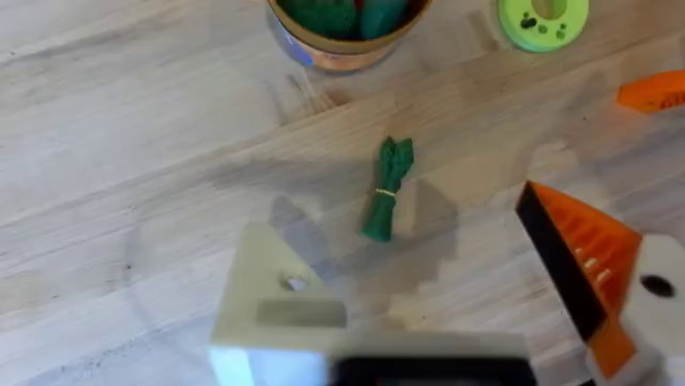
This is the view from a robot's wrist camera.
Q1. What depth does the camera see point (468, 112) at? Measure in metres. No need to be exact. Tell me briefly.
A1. From where the picture was taken, point (468, 112) is about 0.42 metres away.

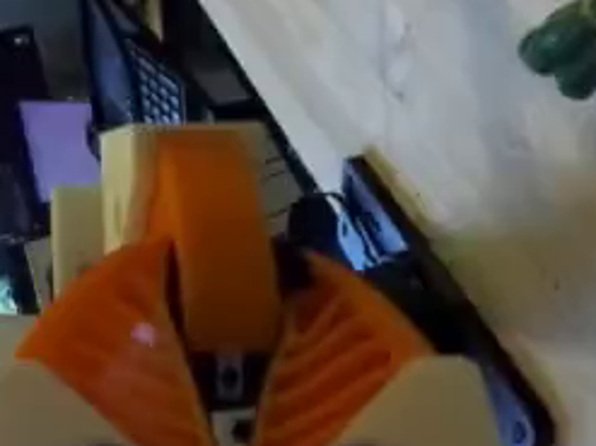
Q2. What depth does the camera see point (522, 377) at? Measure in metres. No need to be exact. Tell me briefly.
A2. From where the picture was taken, point (522, 377) is about 0.42 metres away.

